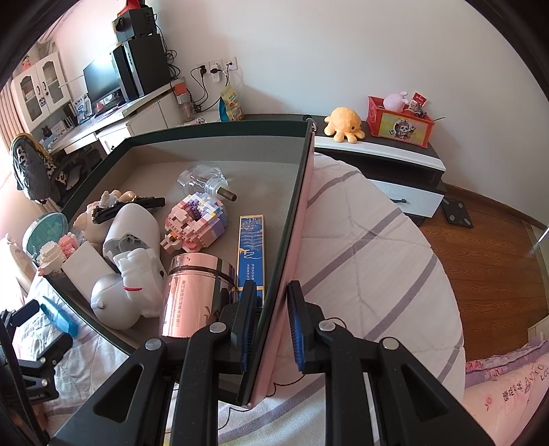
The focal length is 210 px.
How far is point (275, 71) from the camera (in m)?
0.904
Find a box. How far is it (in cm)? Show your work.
Position in the image: (250, 265)
Opposite edges: (237, 261), (263, 261)
Size in pixels = 263 − 237 = 26 px
Physical size ≈ 1.9 cm
Depth = focal length × physical size ÷ size in pixels = 210 × 1.9 ÷ 26 = 15.3 cm
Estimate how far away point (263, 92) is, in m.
1.019
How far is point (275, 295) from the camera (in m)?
0.094
